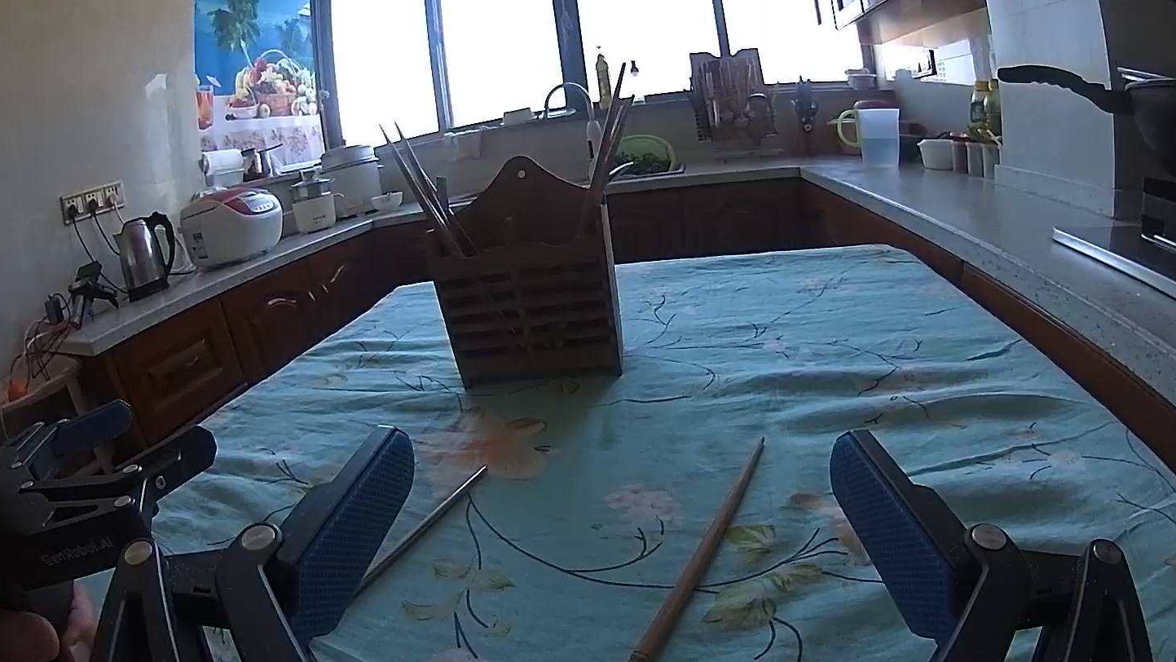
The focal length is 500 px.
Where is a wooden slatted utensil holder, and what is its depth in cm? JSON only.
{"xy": [528, 308], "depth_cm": 39.4}
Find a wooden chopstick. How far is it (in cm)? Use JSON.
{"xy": [705, 551], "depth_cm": 20.9}
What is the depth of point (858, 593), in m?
0.163
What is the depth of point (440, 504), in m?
0.265
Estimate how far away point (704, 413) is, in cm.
33.0
